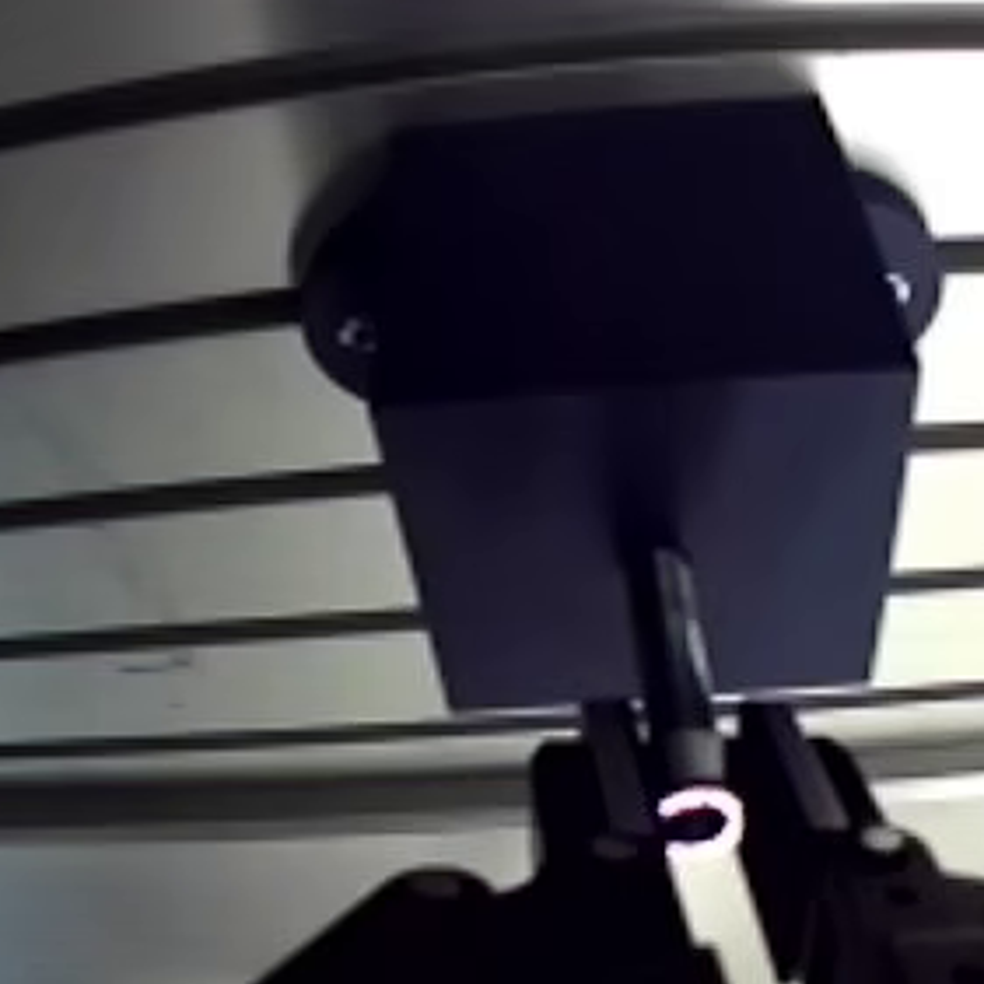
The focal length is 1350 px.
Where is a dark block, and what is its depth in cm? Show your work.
Pixel: (607, 264)
Edge pixels: (375, 421), (917, 384)
Span in pixels = √((917 − 375)² + (421 − 384)²) = 543 px
Real span ≈ 7.3 cm
Distance = focal length × real span / span in pixels = 1350 × 7.3 / 543 = 18.1 cm
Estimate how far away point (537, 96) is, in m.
0.21
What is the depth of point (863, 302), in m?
0.18
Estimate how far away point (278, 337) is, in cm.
25.8
